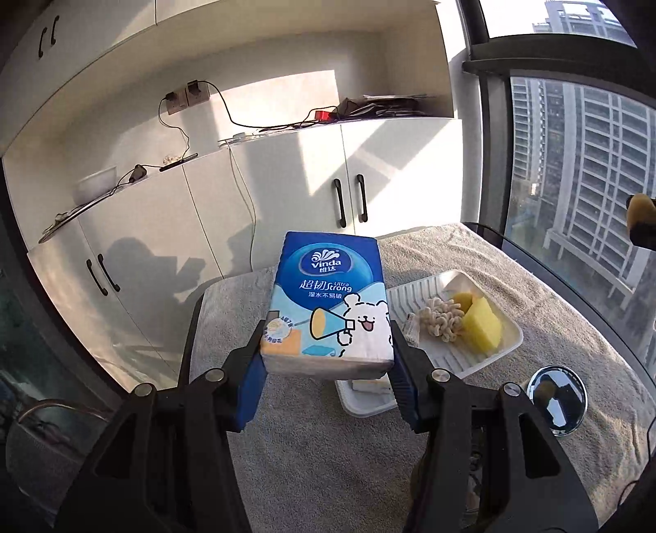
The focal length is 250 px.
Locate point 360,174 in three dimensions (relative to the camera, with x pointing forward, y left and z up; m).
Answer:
(0.609, -0.087, 0.219)

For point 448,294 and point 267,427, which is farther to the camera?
point 448,294

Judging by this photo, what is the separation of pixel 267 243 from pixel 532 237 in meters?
0.908

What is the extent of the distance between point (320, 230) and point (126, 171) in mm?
856

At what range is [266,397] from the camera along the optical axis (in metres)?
0.306

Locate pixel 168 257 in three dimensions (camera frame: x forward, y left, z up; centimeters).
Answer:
(58.7, 42.4, 1.2)

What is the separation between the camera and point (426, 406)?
66 millimetres

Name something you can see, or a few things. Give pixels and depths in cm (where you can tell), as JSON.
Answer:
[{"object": "yellow sponge", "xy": [482, 326], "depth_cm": 29.3}, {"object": "cream knotted cloth", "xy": [445, 318], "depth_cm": 33.1}, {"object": "blue Vinda tissue pack", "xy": [328, 303], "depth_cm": 10.3}, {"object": "white tray", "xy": [414, 291], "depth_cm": 41.8}, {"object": "shiny round lid", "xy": [558, 398]}, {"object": "window", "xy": [582, 172]}]

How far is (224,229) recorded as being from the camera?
0.595m

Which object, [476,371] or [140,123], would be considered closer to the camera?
[476,371]

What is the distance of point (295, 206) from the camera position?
2.012 feet

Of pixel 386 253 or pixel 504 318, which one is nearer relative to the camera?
pixel 504 318

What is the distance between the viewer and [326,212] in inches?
25.21

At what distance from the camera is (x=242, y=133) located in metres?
0.668

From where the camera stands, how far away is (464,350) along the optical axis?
1.019 ft

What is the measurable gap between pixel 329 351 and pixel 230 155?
55.0 centimetres

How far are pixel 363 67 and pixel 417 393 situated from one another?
1.113 m

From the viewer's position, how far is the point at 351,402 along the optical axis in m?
0.262
